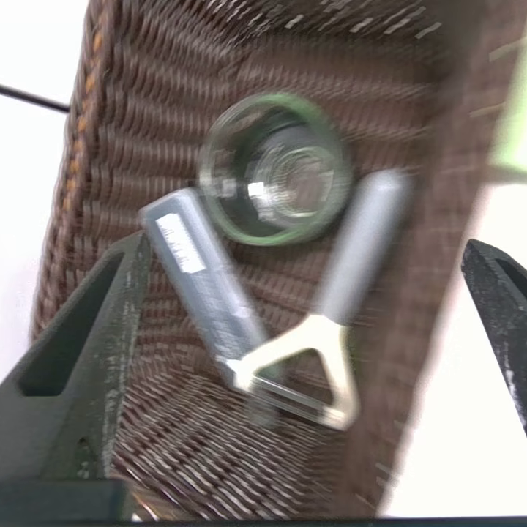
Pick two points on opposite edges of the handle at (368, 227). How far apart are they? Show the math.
Physical size ≈ 8.7 cm
Edges: (327, 317), (395, 170)
Apparent size = sqrt((395 - 327)^2 + (317 - 170)^2) = 162 px
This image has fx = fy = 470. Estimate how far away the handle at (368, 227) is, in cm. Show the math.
Distance from the camera = focal length * physical size / apparent size = 470 * 8.7 / 162 = 25.2 cm
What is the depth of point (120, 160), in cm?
26.0
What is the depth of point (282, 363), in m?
0.289
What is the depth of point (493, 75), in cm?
15.8
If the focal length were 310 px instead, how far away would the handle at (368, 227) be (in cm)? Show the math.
Distance from the camera = focal length * physical size / apparent size = 310 * 8.7 / 162 = 16.6 cm
